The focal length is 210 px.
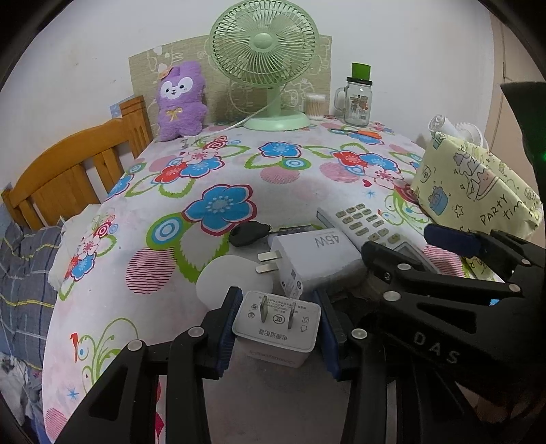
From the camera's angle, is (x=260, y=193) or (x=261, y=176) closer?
(x=260, y=193)

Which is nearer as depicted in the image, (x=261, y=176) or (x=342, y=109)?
(x=261, y=176)

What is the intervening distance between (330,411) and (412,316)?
0.269ft

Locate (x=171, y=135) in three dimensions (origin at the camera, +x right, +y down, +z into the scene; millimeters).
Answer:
(-263, -262, 438)

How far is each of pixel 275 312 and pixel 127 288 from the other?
0.146m

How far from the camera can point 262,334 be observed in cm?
8.9

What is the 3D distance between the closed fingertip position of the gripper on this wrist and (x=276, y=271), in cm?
1.8

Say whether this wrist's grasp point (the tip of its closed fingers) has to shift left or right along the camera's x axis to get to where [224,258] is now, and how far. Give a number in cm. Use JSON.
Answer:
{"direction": "left", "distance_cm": 3.8}

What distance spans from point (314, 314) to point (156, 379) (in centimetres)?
7.9

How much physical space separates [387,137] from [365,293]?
46.5 cm

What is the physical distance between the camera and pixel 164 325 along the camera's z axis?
0.432 feet

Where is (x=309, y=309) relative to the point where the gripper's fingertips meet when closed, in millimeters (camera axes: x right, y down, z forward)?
(17, 0, -33)

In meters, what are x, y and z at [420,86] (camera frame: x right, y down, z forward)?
(0.573, -0.600, 0.506)

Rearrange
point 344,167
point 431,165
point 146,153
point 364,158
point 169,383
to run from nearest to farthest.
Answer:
point 169,383 → point 431,165 → point 344,167 → point 364,158 → point 146,153

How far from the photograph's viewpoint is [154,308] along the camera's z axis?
14.1 cm

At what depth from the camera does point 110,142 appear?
43.8cm

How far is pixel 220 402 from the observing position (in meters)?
0.096

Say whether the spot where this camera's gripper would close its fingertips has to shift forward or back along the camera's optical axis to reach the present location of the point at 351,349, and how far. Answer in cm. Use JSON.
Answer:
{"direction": "back", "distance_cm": 6.0}

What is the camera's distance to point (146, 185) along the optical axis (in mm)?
283

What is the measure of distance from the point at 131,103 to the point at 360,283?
0.655 meters

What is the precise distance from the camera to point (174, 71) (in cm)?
36.9

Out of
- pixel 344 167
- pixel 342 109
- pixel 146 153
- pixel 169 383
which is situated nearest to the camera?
pixel 169 383

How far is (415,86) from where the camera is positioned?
510 millimetres

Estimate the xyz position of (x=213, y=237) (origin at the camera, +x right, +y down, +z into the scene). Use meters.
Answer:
(-0.060, -0.001, 0.196)

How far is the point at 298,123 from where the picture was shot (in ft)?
1.459

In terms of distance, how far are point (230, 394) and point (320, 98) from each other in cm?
62.7

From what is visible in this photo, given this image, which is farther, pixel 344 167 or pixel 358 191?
pixel 344 167
